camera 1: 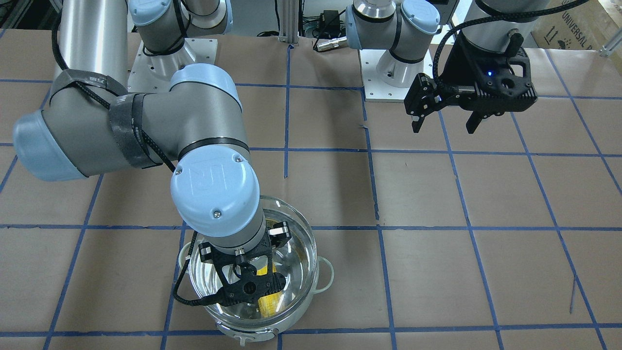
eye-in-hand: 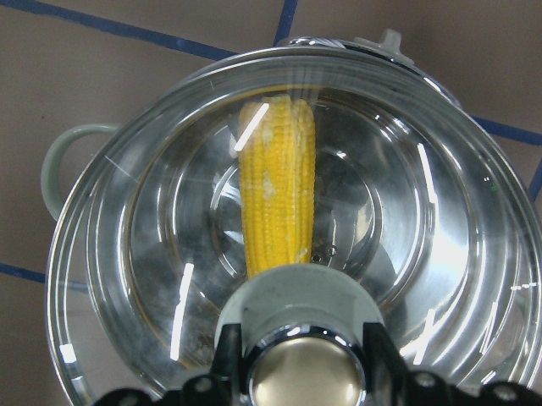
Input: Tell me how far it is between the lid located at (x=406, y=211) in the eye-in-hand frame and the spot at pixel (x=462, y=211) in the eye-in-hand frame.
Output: I get 5.3 cm.
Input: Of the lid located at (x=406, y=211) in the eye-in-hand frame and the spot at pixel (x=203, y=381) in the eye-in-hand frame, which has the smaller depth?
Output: The spot at pixel (x=203, y=381) in the eye-in-hand frame is nearer.
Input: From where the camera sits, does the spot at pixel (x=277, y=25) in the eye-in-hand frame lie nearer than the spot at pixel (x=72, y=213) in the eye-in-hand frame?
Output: no
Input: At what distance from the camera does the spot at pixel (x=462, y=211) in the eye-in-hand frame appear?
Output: I'd say 23.6 cm.
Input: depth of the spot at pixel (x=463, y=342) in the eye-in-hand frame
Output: The spot at pixel (x=463, y=342) in the eye-in-hand frame sits about 23.4 cm away.
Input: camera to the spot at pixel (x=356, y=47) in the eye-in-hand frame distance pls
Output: I'd say 19.2 cm.
